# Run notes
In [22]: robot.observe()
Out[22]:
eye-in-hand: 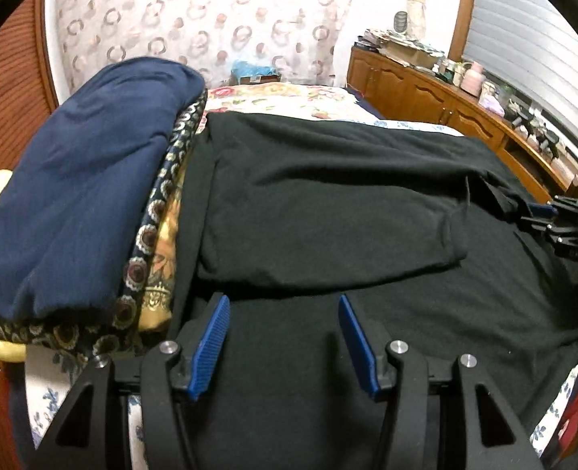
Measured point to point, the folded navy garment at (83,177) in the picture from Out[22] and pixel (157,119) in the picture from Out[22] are 68 mm apart.
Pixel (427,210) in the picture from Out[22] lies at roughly 214 mm from the camera.
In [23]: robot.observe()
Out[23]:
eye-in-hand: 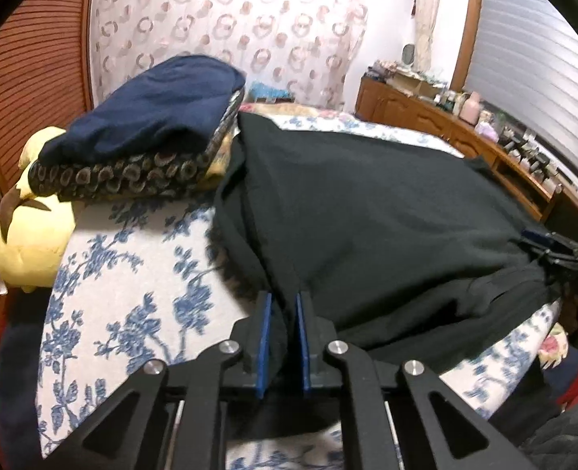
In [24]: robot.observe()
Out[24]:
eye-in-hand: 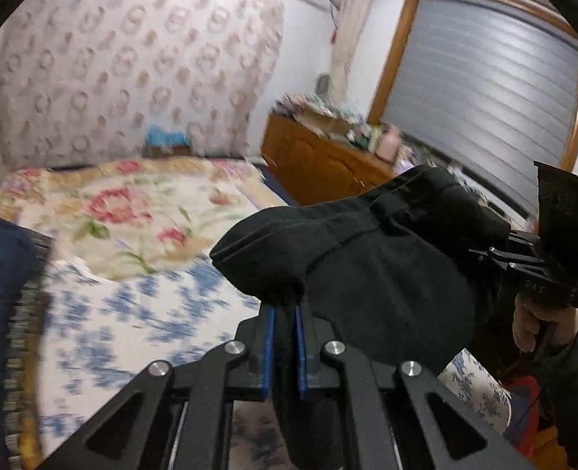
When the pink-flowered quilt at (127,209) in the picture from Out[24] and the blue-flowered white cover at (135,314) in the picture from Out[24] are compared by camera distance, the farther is the pink-flowered quilt.
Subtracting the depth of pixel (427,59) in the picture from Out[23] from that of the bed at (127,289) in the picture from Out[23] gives -1365 mm.
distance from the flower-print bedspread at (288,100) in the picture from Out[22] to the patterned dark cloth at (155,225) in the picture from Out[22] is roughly 1149 mm
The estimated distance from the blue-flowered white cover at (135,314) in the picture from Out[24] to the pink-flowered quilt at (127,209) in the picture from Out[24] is 721 mm.
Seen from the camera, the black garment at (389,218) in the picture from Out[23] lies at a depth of 197 mm.
